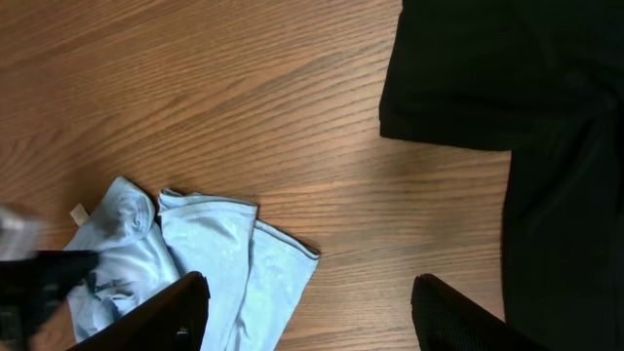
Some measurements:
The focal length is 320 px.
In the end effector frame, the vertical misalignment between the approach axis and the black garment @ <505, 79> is 4 centimetres up.
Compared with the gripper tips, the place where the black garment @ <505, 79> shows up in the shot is higher.
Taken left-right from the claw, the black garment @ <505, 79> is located 16 centimetres right.
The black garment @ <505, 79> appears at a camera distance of 25 centimetres.
